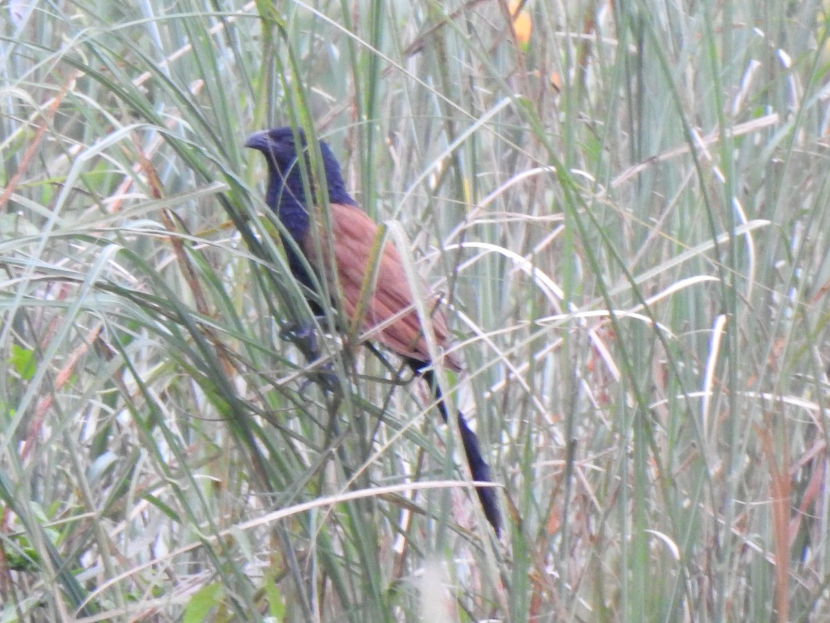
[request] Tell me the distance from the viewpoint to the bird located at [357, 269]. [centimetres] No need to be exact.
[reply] Roughly 127 cm.
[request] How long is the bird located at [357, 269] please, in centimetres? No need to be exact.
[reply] Roughly 38 cm.
